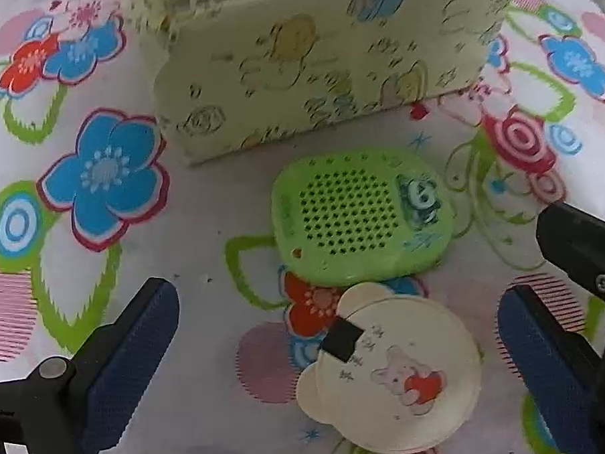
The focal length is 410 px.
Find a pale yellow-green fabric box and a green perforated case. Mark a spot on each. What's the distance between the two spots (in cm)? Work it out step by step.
Pale yellow-green fabric box: at (247, 66), depth ≈ 17.1 cm
Green perforated case: at (362, 214), depth ≈ 20.6 cm
Offset across the image ≈ 8.5 cm
Depth offset = 20.6 - 17.1 = 3.5 cm
Distance = sqrt(offset across the image^2 + depth offset^2) = sqrt(8.5^2 + 3.5^2) = 9.2 cm
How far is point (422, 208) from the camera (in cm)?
20.7
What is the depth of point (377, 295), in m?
0.179
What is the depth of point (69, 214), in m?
0.193
